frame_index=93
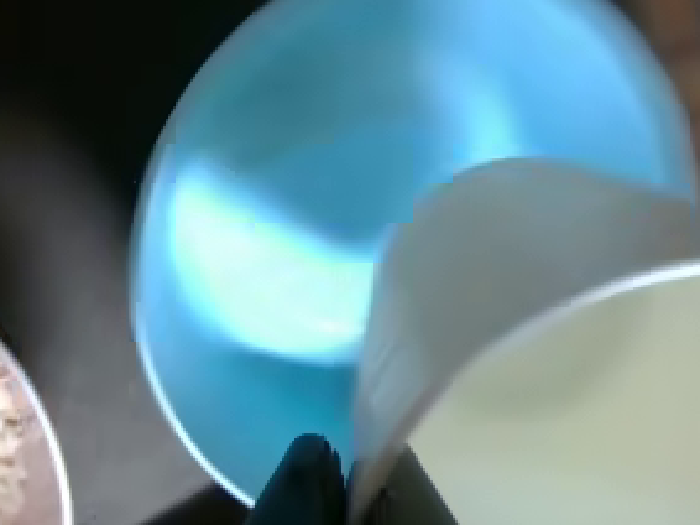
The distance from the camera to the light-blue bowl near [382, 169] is 19.9 centimetres.
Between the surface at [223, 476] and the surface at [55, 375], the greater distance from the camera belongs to the surface at [55, 375].
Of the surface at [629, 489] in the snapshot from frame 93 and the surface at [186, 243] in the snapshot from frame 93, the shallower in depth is the surface at [629, 489] in the snapshot from frame 93.
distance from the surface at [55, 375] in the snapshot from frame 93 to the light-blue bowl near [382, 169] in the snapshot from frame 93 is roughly 9.1 centimetres
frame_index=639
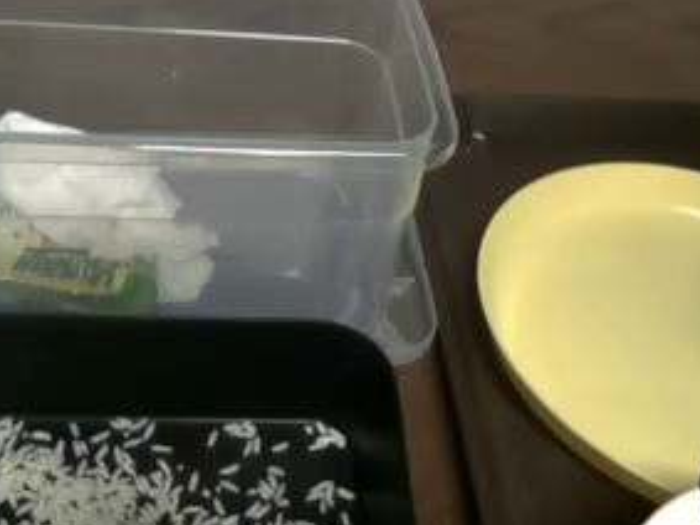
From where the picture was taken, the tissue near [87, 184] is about 23.8 centimetres away.
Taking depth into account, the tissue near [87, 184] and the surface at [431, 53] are 12.5 centimetres apart.
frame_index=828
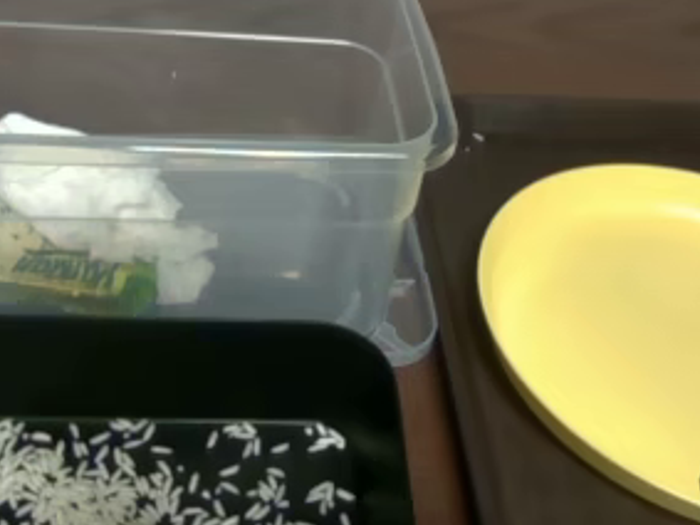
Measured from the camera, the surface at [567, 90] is 47.4 centimetres away.
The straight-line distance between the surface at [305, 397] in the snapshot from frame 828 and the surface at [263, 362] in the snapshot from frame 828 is 2.0 centimetres.
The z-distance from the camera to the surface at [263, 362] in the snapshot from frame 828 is 26.4 centimetres.
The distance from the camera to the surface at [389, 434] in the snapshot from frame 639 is 25.3 centimetres.
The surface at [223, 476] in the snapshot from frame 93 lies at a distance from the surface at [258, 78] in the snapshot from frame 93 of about 8.1 centimetres.
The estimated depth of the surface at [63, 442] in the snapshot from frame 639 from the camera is 26.3 centimetres.
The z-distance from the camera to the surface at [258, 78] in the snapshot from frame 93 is 16.9 centimetres.
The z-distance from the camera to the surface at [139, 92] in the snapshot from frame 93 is 17.7 centimetres.
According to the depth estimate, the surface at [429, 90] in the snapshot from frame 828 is 26.1 centimetres from the camera.
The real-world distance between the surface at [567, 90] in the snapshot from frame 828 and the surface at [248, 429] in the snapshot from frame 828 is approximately 30.2 centimetres.
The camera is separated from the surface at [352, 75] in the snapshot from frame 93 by 18.4 centimetres.
